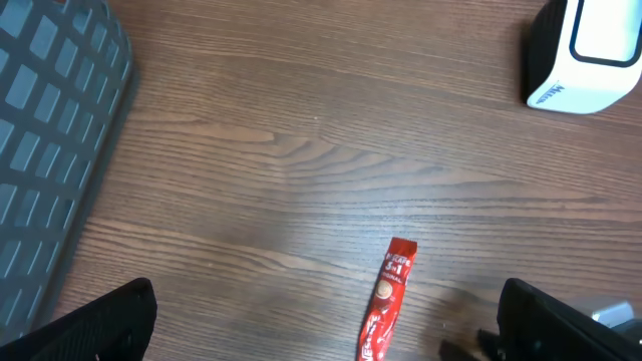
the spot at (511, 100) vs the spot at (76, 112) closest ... the spot at (76, 112)
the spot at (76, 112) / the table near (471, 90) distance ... 39.5 cm
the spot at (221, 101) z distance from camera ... 36.1 cm
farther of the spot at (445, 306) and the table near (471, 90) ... the table near (471, 90)
